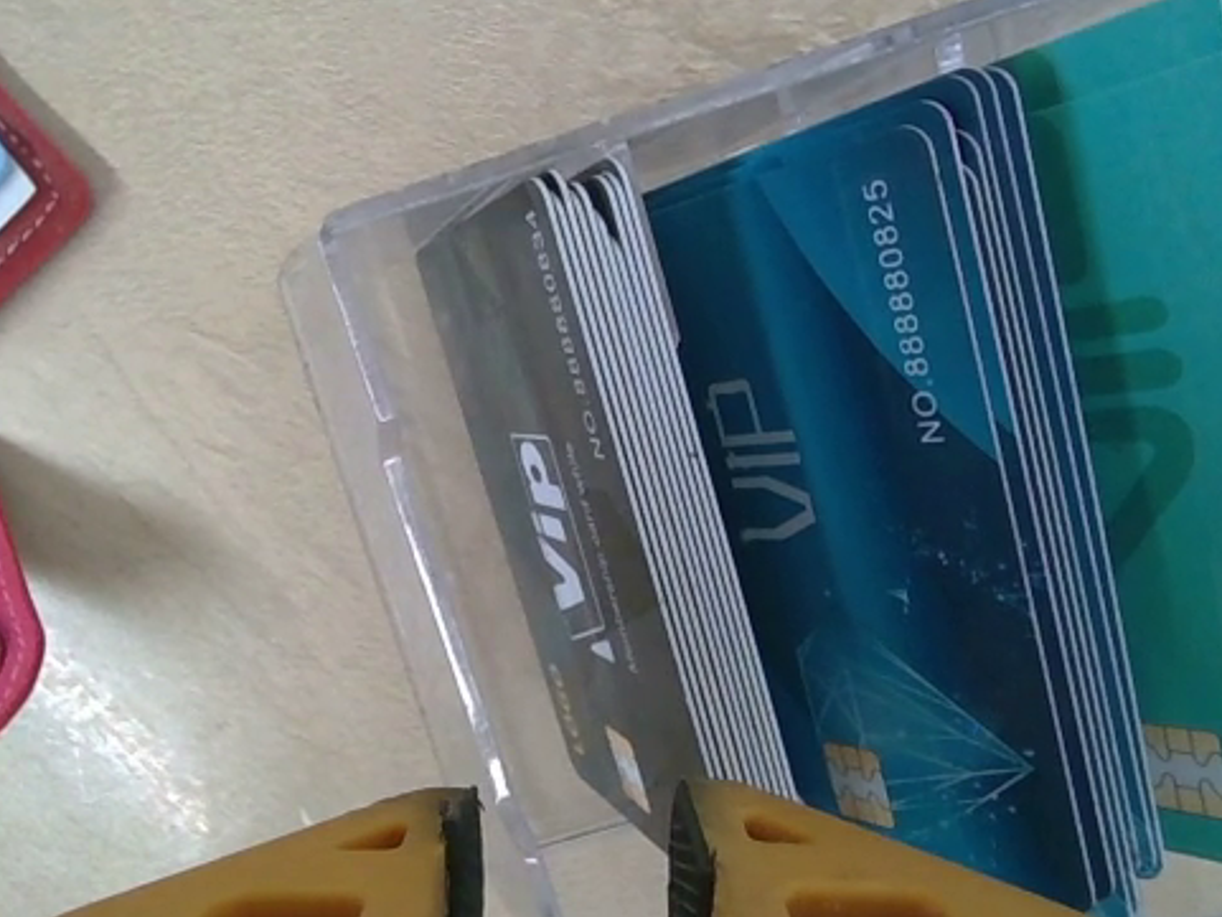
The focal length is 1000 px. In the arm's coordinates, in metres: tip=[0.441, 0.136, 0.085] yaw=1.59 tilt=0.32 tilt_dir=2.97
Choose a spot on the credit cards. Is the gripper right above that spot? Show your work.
Credit cards: at (832, 504)
Where the gripper would land: (559, 661)
Offset right in the picture ≈ 0.030 m
Offset up in the picture ≈ 0.025 m
Picture right, in the arm's axes = (cos(yaw), sin(yaw)) = (cos(1.59), sin(1.59)) = (-0.019, 1.000)
Picture up, in the arm's axes = (-sin(yaw), cos(yaw)) = (-1.000, -0.019)
Move = offset right × picture right + offset up × picture up = 0.030 × (-0.019, 1.000) + 0.025 × (-1.000, -0.019) = (-0.026, 0.030) m
Target = tip + move = (0.441, 0.136) + (-0.026, 0.030) = (0.415, 0.166) m
Length of the move = √((-0.026)² + 0.030²) = 0.040 m
Lined up (within 0.02 m)? 0.040 ≥ 0.02, so no
